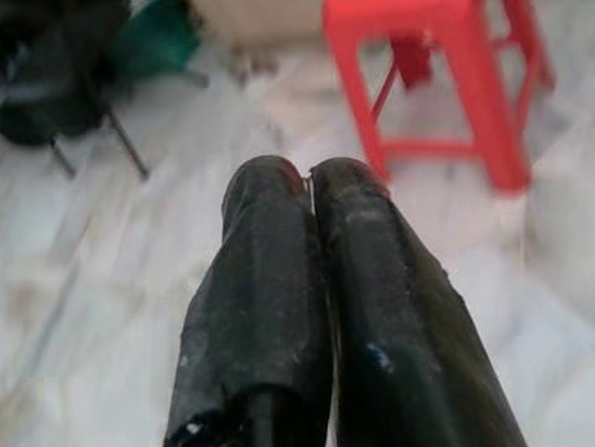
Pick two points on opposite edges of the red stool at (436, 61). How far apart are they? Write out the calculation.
True size ≈ 39.1 cm
Edges: (343, 87), (538, 34)
Size in pixels = √((538 − 343)² + (87 − 34)²) = 202 px
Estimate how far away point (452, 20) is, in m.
0.773
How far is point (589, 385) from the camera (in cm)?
74.7
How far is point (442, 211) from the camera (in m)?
1.028
